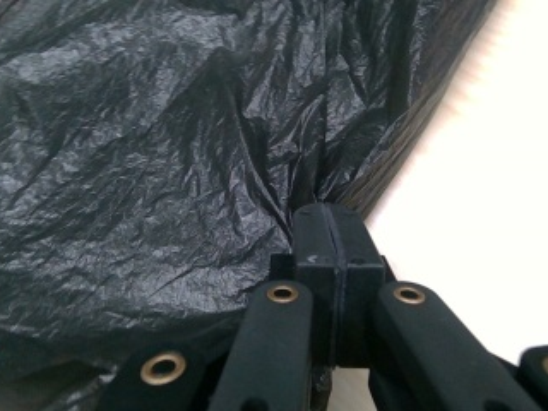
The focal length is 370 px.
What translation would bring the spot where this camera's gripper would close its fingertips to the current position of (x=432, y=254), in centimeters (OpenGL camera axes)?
(4.1, -1.0, -1.3)

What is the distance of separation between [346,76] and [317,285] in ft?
0.38

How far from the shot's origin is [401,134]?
137 millimetres

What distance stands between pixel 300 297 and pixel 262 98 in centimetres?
11.4

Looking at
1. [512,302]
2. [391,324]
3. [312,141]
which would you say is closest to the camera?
[391,324]

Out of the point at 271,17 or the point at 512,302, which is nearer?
the point at 512,302

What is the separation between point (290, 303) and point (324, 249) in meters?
0.02

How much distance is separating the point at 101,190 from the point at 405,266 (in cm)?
11.7

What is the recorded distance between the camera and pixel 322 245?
0.08 metres

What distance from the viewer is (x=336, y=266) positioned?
76 millimetres

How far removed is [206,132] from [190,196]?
3.4cm

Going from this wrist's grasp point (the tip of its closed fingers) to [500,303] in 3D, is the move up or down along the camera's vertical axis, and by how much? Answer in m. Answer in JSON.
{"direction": "down", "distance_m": 0.025}

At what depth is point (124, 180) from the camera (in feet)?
0.49

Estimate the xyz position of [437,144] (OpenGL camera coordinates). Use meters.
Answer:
(0.060, 0.022, -0.134)

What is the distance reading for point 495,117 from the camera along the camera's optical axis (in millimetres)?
146

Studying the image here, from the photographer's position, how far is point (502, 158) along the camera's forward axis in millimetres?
137

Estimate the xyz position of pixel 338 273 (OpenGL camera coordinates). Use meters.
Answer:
(0.013, -0.014, -0.076)

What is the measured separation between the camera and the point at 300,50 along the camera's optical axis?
0.565 feet

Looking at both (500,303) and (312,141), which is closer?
(500,303)

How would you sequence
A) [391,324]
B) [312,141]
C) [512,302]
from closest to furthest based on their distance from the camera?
[391,324] < [512,302] < [312,141]

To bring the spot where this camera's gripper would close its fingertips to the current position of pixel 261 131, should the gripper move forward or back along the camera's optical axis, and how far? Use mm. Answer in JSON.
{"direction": "forward", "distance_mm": 44}

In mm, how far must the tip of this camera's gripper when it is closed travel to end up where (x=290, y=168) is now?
38

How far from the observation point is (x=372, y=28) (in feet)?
0.56

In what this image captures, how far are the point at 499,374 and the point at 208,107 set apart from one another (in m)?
0.15

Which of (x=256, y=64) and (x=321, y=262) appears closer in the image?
(x=321, y=262)

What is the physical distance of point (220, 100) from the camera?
0.547ft

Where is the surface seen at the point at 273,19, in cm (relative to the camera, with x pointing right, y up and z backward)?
(0.0, 9.1, -18.1)
